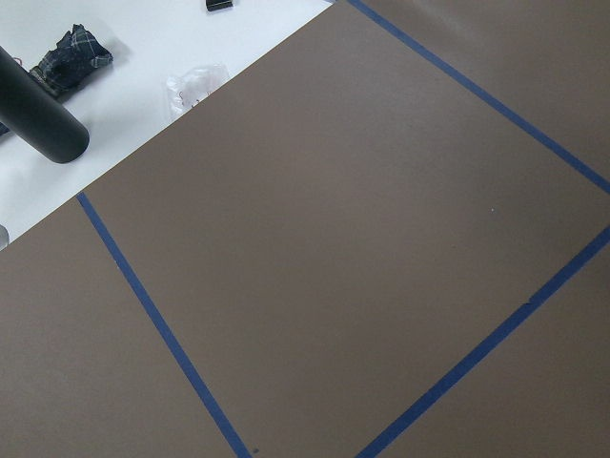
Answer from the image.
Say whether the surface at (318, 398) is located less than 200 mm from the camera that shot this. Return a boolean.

False

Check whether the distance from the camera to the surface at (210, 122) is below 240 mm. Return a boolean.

False

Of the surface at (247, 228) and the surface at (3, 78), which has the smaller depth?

The surface at (247, 228), by the look of it.

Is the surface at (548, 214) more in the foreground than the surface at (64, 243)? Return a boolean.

True

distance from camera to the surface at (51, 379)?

Around 431 mm.

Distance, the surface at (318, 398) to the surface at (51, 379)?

About 263 mm apart.

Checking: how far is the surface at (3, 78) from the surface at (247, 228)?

Estimated: 365 mm.

